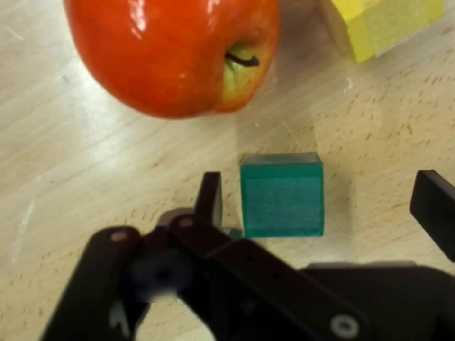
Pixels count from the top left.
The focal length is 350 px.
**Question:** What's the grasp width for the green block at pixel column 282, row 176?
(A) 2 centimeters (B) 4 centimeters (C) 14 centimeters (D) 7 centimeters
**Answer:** (B)

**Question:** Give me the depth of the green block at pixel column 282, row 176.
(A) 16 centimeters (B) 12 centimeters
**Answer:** (A)

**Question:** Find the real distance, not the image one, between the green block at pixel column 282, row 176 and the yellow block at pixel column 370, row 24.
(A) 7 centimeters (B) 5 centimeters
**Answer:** (A)

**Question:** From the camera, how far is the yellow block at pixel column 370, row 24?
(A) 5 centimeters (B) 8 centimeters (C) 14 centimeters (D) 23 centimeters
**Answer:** (C)

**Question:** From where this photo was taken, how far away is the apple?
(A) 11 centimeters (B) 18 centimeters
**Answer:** (A)

